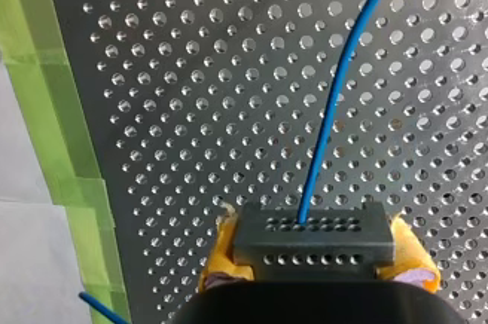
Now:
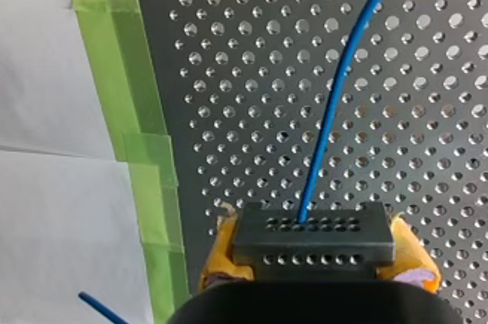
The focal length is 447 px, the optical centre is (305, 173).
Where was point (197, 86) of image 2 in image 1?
[127, 132]
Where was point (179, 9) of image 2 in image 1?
[106, 60]
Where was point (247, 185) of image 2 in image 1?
[183, 224]
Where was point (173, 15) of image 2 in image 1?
[100, 66]
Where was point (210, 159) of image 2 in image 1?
[145, 201]
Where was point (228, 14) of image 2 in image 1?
[153, 64]
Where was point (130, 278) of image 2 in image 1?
[73, 319]
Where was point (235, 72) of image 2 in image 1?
[165, 118]
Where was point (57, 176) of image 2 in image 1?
out of view
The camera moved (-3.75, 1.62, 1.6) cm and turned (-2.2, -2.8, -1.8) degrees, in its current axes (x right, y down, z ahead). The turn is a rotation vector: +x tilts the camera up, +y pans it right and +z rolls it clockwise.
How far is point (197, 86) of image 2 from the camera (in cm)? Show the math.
In image 1: (127, 132)
Lens distortion: small
With the camera's turn undone = (127, 132) rotated by (2.2, 2.8, 1.8) degrees = (153, 110)
Parallax in x = 153 - 197 = -44 px
Pixels from centre = 153 - 305 = -152 px
Depth = (focal length * move right - pixels from centre * move ahead) / parallax = (447 * (-3.75) - (-152) * 1.6) / (-44) = (-1676.25 - (-243.2)) / (-44) = -1433.05 / (-44) = 32.6 cm
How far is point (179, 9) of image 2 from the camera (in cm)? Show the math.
In image 1: (106, 60)
Lens distortion: small
With the camera's turn undone = (106, 60) rotated by (2.2, 2.8, 1.8) degrees = (134, 38)
Parallax in x = 134 - 179 = -45 px
Pixels from centre = 134 - 305 = -171 px
Depth = (focal length * move right - pixels from centre * move ahead) / parallax = (447 * (-3.75) - (-171) * 1.6) / (-45) = (-1676.25 - (-273.6)) / (-45) = -1402.65 / (-45) = 31.2 cm
